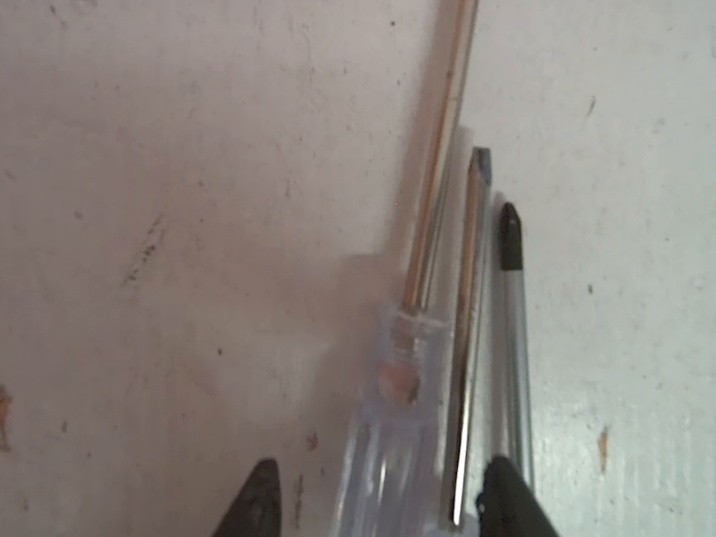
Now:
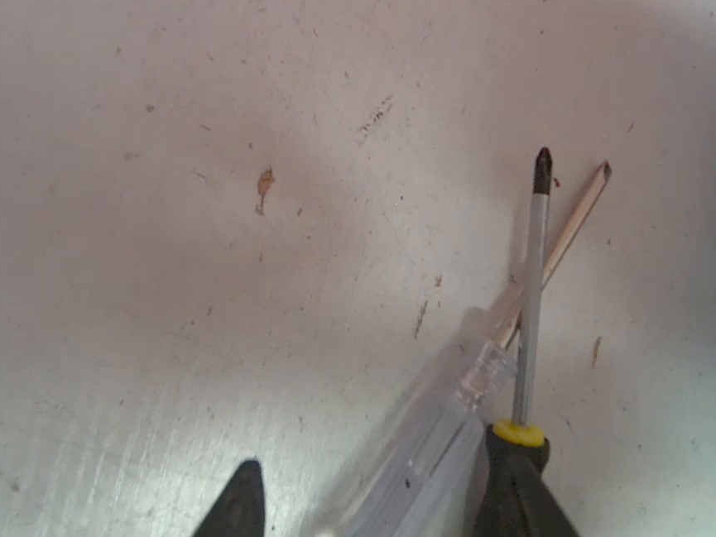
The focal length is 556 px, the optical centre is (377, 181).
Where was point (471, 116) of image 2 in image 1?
[301, 195]
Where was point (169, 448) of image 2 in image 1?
out of view
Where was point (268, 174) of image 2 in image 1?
[0, 394]
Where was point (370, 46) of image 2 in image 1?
[105, 159]
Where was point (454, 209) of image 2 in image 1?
[310, 337]
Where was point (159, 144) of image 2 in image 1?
out of view
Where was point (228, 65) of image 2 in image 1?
out of view
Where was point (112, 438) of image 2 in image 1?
out of view
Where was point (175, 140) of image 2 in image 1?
out of view
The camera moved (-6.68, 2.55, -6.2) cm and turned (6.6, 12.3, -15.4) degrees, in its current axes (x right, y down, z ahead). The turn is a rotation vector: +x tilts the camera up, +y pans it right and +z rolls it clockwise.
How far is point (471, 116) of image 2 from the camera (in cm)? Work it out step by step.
Match in image 1: (301, 195)
Lens distortion: small
Without the rotation = (301, 195) rotated by (-6.6, -12.3, 15.4) degrees = (164, 223)
Shift in x = 164 - 471 = -307 px
Pixels from centre = 164 - 377 = -213 px
Depth = (focal length × move right - pixels from centre × move ahead) / shift = (556 × (-6.68) - (-213) × (-6.2)) / (-307) = (-3714.08 - 1320.6) / (-307) = -5034.68 / (-307) = 16.4 cm
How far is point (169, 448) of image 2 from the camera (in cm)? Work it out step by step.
Match in image 1: out of view, so can't triangulate
Estimated depth ≈ 13.0 cm
